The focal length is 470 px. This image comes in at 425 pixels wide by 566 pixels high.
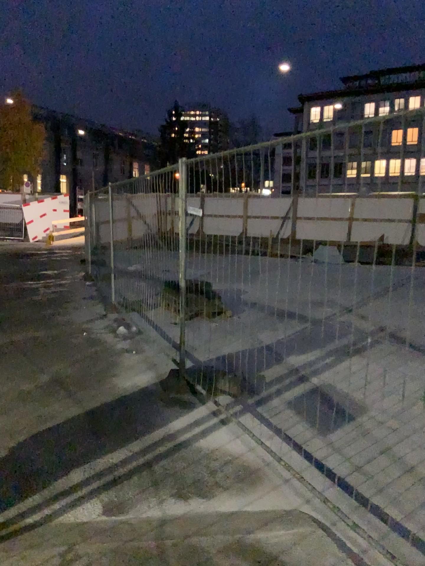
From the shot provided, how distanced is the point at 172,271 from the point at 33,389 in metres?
1.62

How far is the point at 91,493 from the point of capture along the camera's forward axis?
2.57 m

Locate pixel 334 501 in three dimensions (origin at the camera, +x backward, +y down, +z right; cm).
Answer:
(-247, 118, 64)

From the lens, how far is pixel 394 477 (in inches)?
109

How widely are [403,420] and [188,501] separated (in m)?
1.83

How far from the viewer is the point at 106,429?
10.9 ft

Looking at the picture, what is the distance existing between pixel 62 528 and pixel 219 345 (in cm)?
155

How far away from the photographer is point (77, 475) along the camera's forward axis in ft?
9.00

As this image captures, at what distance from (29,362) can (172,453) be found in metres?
2.28

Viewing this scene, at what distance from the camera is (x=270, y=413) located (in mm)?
3576

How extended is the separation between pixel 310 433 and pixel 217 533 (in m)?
1.29

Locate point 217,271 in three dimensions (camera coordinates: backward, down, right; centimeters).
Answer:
(-341, -4, 4)

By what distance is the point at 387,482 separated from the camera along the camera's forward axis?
271cm

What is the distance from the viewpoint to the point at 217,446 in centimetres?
308

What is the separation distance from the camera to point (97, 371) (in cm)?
440

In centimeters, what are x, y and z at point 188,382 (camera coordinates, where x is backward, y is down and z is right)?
(-400, 90, -20)

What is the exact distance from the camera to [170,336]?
4.44 m
